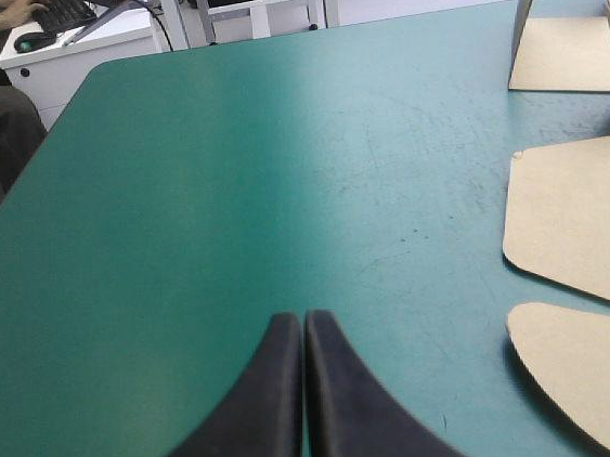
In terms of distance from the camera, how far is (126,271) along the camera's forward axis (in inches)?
13.72

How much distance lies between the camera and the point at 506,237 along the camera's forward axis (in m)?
0.324

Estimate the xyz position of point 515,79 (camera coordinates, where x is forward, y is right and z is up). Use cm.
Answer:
(47.0, 18.3, 13.0)

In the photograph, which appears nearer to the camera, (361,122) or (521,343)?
(521,343)

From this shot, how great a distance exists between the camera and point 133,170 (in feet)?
1.446

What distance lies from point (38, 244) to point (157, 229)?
0.086 m

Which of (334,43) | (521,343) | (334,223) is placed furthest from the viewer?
(334,43)

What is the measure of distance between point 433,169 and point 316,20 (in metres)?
1.386

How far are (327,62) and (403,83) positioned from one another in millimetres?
95

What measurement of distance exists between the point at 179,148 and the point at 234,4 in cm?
134.8

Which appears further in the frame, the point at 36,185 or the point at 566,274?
the point at 36,185

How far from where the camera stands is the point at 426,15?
24.10 inches

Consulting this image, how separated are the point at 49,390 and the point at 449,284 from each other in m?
0.224

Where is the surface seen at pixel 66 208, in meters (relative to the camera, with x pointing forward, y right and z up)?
(0.411, -0.183, 0.016)

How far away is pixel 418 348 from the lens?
0.911 ft

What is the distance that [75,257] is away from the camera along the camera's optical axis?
0.366 meters

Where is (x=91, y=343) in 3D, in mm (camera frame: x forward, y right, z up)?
(307, -121, -65)

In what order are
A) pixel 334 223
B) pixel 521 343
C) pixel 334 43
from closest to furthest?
pixel 521 343 < pixel 334 223 < pixel 334 43

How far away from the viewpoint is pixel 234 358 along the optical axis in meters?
0.287

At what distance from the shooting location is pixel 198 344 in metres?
0.297

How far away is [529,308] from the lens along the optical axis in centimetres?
28.2

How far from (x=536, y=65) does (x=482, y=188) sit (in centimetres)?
18.8

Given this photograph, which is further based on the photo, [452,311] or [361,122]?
[361,122]
